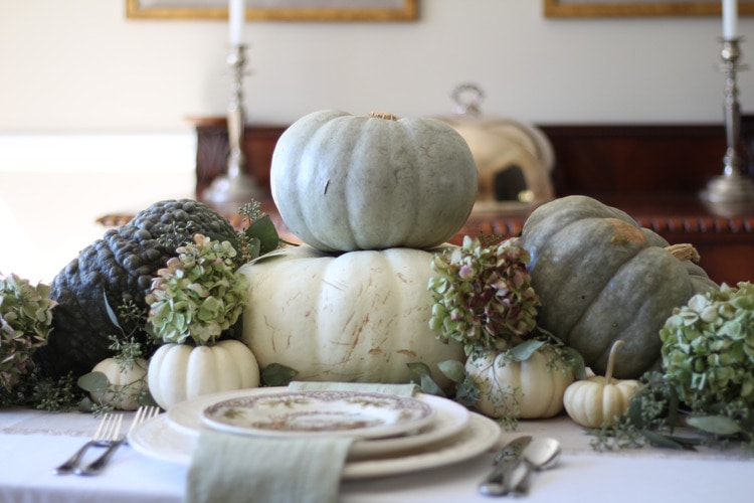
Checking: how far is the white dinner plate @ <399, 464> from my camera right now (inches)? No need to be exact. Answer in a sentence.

In camera coordinates, the white dinner plate @ <399, 464> has a depth of 45 inches.

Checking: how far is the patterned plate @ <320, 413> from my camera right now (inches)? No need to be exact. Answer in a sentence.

In camera coordinates, the patterned plate @ <320, 413> has a depth of 48 inches.

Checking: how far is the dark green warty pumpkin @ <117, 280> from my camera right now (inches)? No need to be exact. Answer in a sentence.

In camera coordinates, the dark green warty pumpkin @ <117, 280> has a depth of 56 inches.

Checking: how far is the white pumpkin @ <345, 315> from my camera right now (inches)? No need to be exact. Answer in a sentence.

In camera coordinates, the white pumpkin @ <345, 315> has a depth of 55 inches.

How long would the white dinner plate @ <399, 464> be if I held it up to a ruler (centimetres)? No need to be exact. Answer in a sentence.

The maximum extent of the white dinner plate @ <399, 464> is roughly 28 centimetres.

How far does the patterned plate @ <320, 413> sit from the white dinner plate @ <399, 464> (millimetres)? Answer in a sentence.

The patterned plate @ <320, 413> lies at a distance from the white dinner plate @ <399, 464> of about 108 millimetres.

